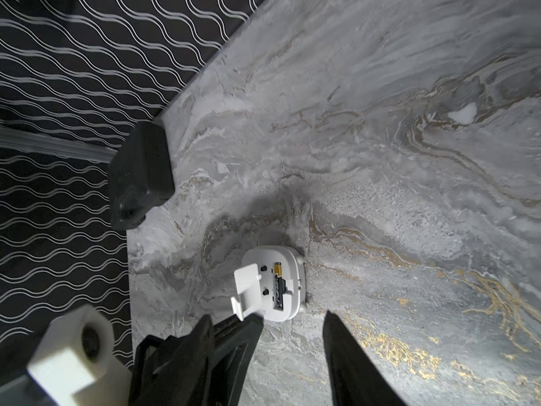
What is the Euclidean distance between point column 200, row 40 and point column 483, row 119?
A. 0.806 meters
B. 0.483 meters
B. 0.483 meters
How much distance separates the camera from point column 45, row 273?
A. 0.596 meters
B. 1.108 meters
A. 0.596 meters
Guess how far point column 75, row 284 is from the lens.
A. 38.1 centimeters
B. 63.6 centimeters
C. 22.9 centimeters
B. 63.6 centimeters
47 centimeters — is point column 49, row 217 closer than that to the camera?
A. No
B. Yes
A. No
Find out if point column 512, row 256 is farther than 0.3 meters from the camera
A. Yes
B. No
B. No
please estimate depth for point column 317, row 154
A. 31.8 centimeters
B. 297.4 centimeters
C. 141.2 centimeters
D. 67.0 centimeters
A. 31.8 centimeters
